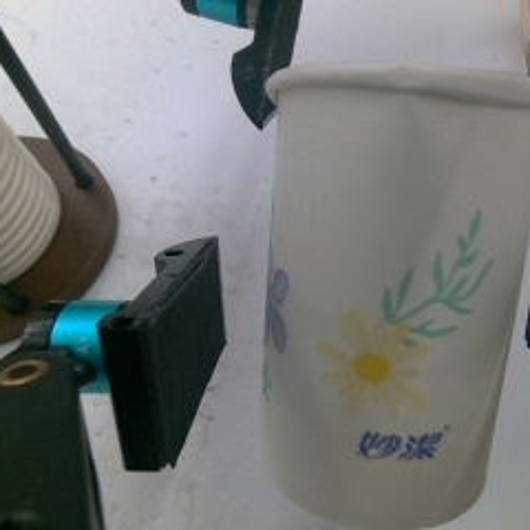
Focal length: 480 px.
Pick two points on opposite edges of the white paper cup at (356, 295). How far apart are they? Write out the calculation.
Physical span: about 4.3 cm
Endpoints: (267, 293), (514, 300)
Span in the image = sqrt((514 - 267)^2 + (300 - 293)^2) = 247 px
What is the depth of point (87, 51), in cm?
28.7
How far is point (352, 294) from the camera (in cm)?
7.7
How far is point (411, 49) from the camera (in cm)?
30.3
